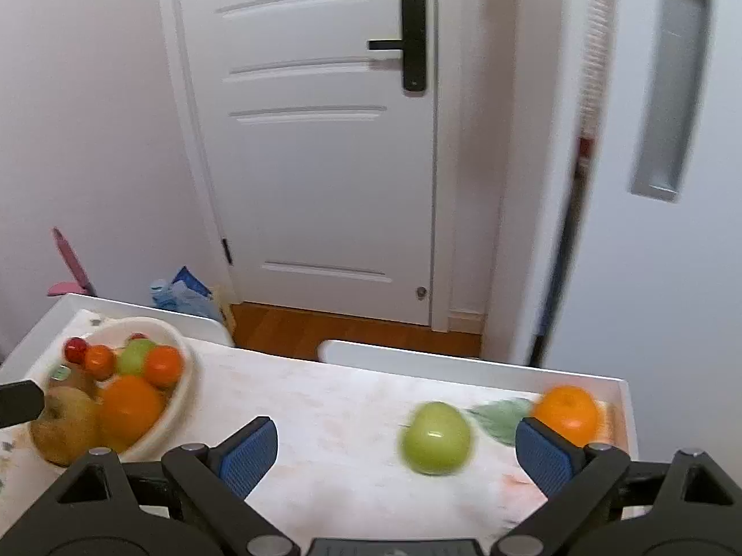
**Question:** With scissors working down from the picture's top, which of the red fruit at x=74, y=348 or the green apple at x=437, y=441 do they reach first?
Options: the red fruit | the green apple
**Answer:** the red fruit

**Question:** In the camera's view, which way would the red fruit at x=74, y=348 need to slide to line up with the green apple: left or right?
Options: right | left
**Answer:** right

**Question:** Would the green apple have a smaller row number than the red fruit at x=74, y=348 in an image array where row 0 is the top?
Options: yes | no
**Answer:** no

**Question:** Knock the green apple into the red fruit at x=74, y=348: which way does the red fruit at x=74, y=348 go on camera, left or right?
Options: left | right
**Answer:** left

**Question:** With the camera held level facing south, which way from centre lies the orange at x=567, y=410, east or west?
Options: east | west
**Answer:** west

